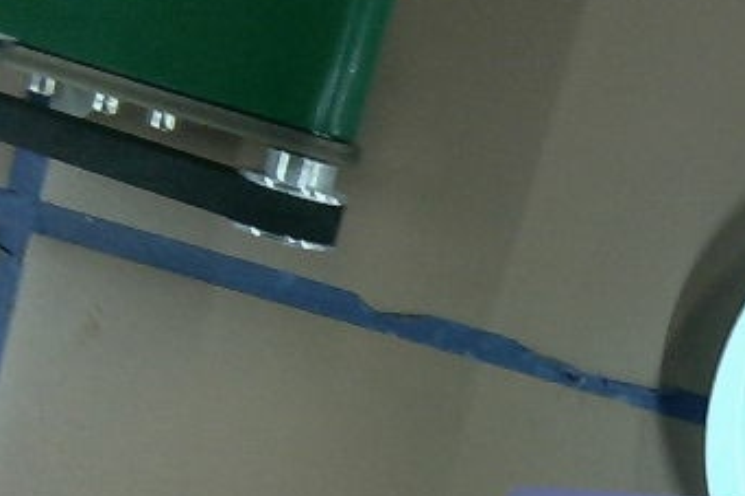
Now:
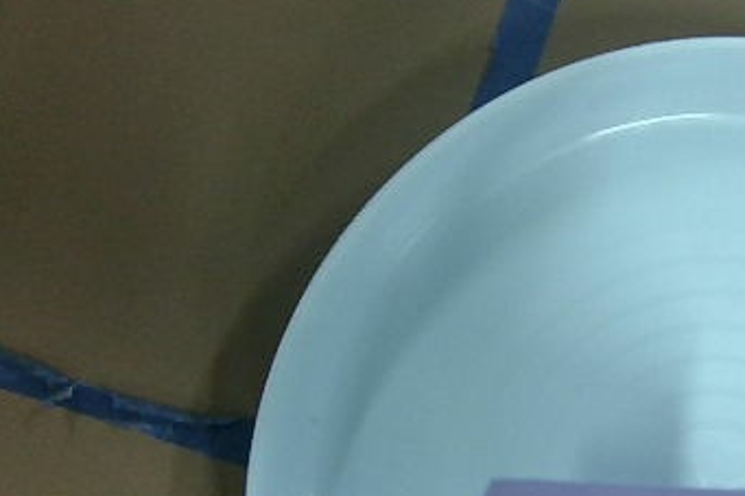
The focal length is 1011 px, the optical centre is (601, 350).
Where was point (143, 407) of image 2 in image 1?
[623, 387]
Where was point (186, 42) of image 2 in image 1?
[647, 168]
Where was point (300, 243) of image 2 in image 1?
[713, 283]
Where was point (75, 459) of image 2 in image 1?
[585, 420]
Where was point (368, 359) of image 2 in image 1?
out of view
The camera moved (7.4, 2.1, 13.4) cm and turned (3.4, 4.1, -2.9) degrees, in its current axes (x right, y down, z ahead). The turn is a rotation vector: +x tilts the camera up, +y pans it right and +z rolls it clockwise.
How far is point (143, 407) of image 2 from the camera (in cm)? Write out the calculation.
Match in image 1: (623, 387)
Lens distortion: small
Corrected for the turn = (623, 387) rotated by (-3.4, -4.1, 2.9) degrees = (547, 447)
Disparity in x = 547 - 143 = 404 px
Pixels from centre = 547 - 601 = -54 px
Depth = (focal length * move right - pixels from centre * move ahead) / disparity = (1011 * 7.4 - (-54) * 13.4) / 404 = (7481.4 - (-723.6)) / 404 = 8205 / 404 = 20.3 cm
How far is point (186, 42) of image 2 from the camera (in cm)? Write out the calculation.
Match in image 1: (647, 168)
Lens distortion: small
Corrected for the turn = (647, 168) rotated by (-3.4, -4.1, 2.9) degrees = (582, 230)
Disparity in x = 582 - 186 = 396 px
Pixels from centre = 582 - 601 = -19 px
Depth = (focal length * move right - pixels from centre * move ahead) / disparity = (1011 * 7.4 - (-19) * 13.4) / 396 = (7481.4 - (-254.6)) / 396 = 7736 / 396 = 19.5 cm
